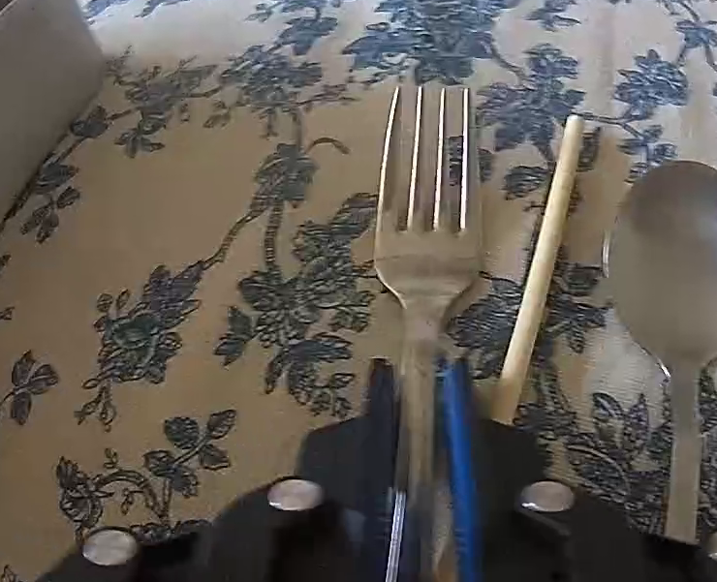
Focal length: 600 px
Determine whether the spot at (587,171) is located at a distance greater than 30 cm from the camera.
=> No.
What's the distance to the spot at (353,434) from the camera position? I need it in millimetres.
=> Around 99 mm.
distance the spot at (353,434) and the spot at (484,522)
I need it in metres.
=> Around 0.029 m.
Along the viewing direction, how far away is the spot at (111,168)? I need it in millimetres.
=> Around 180 mm.
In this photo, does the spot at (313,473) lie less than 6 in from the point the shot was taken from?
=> Yes.
